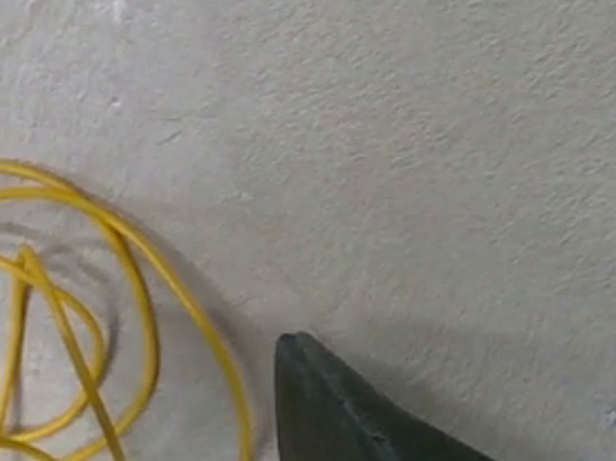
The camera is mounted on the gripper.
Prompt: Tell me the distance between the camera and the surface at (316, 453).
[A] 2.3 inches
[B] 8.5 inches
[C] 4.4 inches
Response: C

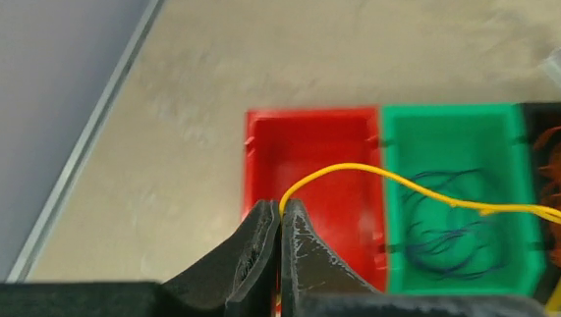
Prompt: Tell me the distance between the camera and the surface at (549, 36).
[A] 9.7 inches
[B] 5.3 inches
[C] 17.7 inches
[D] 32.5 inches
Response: C

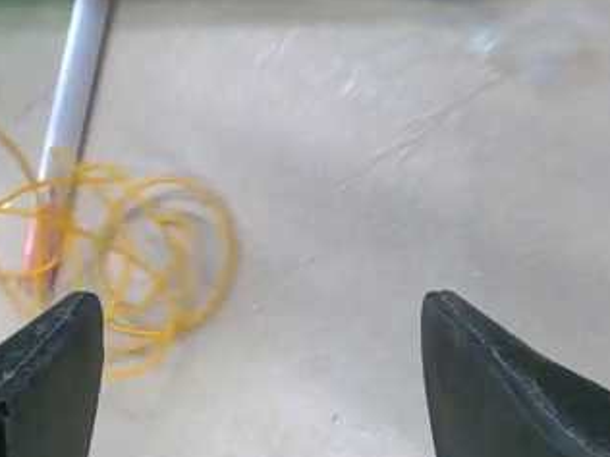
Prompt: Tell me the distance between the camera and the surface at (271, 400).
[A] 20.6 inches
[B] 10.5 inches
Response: B

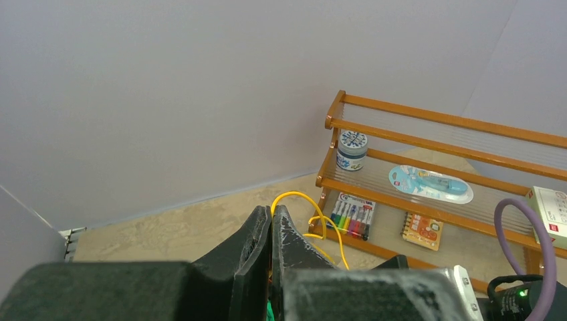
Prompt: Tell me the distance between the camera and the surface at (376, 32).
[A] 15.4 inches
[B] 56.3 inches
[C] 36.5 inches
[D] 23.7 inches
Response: D

